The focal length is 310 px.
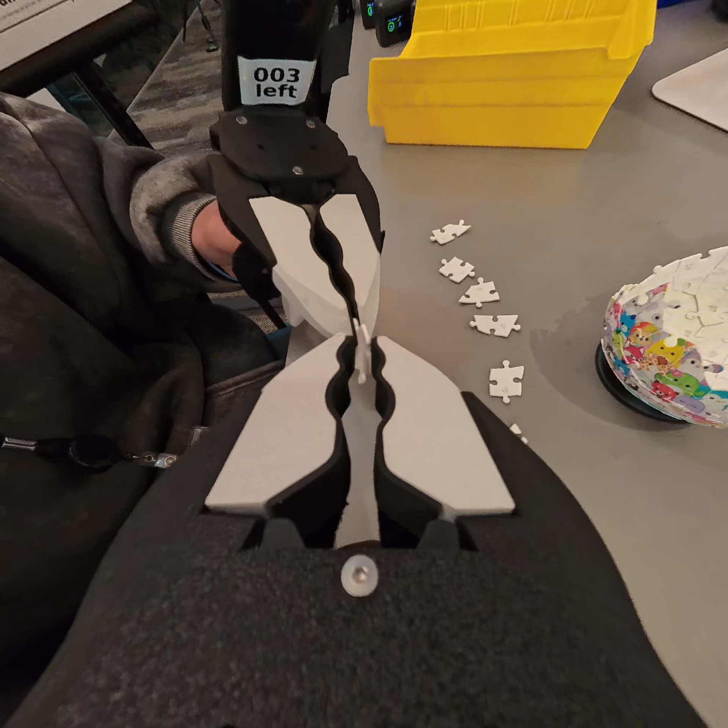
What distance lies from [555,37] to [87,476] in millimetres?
756

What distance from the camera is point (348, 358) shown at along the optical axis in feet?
0.385

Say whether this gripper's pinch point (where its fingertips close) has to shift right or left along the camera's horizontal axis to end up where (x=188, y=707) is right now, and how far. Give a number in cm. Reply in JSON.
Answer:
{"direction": "left", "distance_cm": 2.1}

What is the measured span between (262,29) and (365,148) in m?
0.377

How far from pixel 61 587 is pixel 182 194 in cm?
31.7

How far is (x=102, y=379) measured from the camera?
0.277 m

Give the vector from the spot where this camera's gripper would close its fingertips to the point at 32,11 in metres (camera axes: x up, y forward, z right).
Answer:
(0.383, 0.197, -0.369)

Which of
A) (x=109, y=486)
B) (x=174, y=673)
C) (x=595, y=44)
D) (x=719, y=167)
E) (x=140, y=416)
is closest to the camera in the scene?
(x=174, y=673)

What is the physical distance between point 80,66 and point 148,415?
465 mm

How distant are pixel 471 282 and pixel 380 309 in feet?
0.332

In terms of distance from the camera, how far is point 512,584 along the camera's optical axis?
0.159 feet

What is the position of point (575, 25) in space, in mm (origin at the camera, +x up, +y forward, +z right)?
(460, 414, 287)

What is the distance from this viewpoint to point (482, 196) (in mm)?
379

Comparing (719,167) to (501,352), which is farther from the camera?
(719,167)

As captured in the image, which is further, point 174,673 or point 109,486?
point 109,486

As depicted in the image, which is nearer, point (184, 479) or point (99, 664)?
point (99, 664)

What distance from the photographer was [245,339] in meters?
0.409

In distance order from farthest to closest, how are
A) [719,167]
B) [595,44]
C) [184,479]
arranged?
[595,44] > [719,167] > [184,479]

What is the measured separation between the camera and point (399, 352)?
0.113 meters

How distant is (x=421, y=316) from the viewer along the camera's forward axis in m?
0.320

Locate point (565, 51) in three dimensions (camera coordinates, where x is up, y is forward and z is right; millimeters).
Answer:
(311, 304, 201)

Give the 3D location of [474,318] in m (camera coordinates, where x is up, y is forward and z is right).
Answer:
(0.046, 0.308, 0.111)

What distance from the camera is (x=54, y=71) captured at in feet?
1.228

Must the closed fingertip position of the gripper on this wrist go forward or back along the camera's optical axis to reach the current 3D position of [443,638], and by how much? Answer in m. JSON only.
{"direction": "back", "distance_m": 0.100}

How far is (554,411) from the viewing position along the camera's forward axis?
0.844 ft

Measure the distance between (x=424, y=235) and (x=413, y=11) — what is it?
549 mm

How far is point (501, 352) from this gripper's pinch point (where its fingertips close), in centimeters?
19.4
